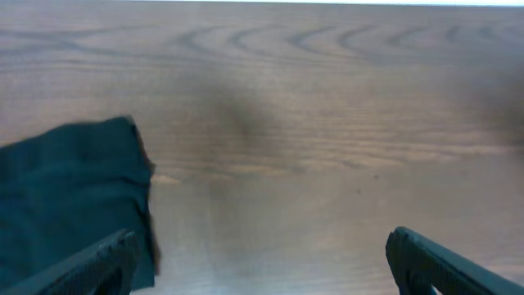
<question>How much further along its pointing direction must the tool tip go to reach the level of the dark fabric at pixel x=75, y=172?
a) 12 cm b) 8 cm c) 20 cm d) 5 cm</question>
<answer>c)</answer>
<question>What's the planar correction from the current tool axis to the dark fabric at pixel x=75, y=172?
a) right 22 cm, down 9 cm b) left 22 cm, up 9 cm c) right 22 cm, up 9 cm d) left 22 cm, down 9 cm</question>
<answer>d)</answer>
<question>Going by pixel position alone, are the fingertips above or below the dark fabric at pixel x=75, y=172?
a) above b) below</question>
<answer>b)</answer>
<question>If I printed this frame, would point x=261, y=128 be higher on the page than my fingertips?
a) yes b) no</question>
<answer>a)</answer>
